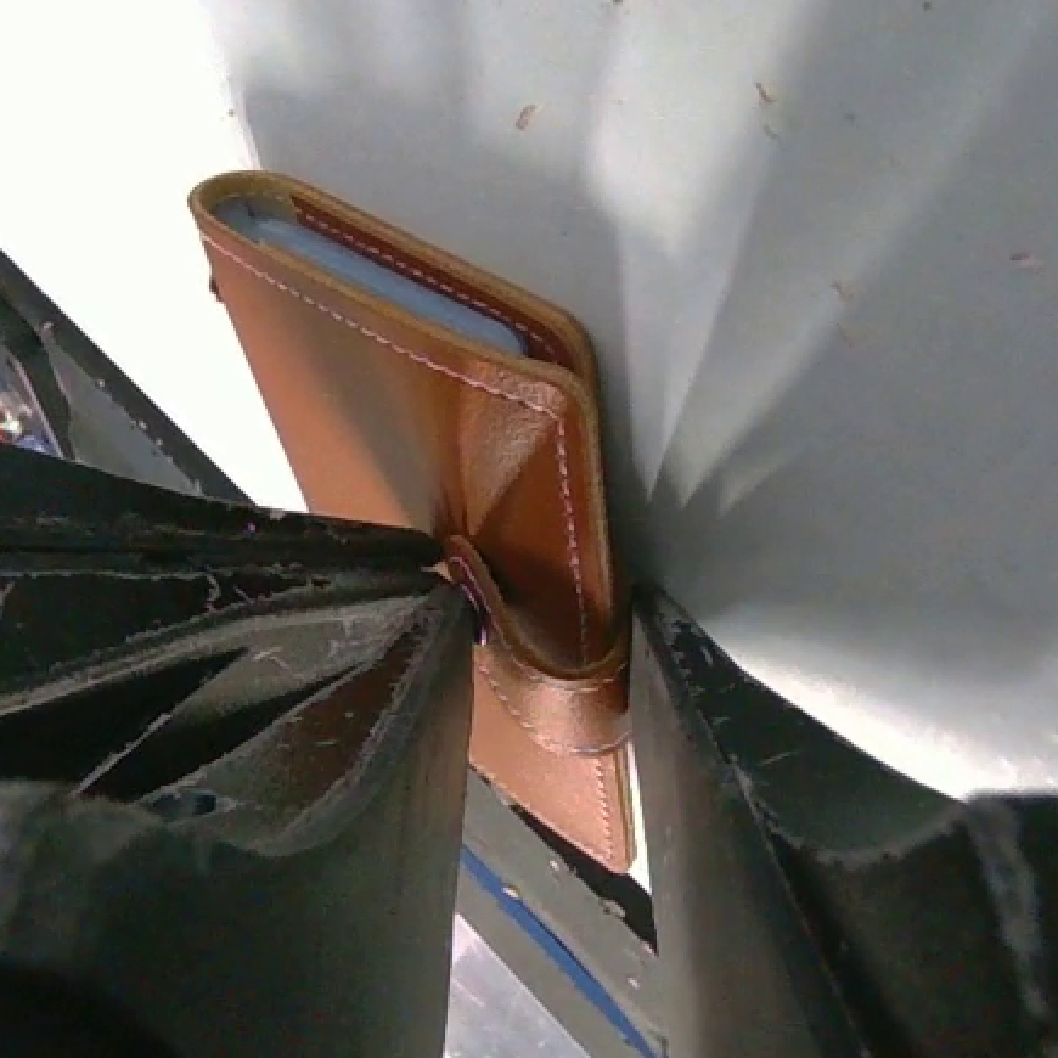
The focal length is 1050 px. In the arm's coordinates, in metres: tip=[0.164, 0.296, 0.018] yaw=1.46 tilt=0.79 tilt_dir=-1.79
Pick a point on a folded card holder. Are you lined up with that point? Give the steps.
Folded card holder: pixel (366, 383)
Where the gripper would land if it went straight down: (552, 603)
Error right in the image ≈ -0.027 m
Error up in the image ≈ 0.029 m
Image right, in the arm's axes = (cos(yaw), sin(yaw)) = (cos(1.46), sin(1.46)) = (0.111, 0.994)
Image up, in the arm's axes = (-sin(yaw), cos(yaw)) = (-0.994, 0.111)
Move = error right × image right + error up × image up = -0.027 × (0.111, 0.994) + 0.029 × (-0.994, 0.111) = (-0.032, -0.024) m
Target = tip + move = (0.164, 0.296) + (-0.032, -0.024) = (0.132, 0.272) m
Distance to move = √((-0.032)² + (-0.024)²) = 0.040 m
Lined up (within 0.02 m)? 0.040 ≥ 0.02, so no
